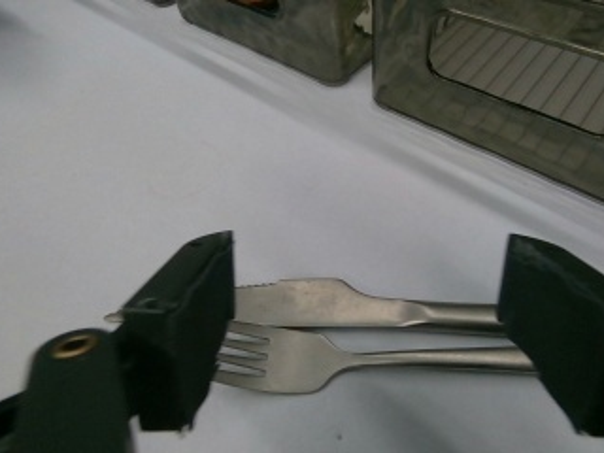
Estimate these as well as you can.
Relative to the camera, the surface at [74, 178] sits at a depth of 8.7 inches.
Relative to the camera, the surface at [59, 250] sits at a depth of 7.6 inches.
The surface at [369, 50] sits 9.3 inches from the camera.
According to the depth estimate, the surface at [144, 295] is 2.8 inches from the camera.
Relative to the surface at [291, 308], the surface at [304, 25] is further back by 2.2 inches.
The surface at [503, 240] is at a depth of 6.5 inches.
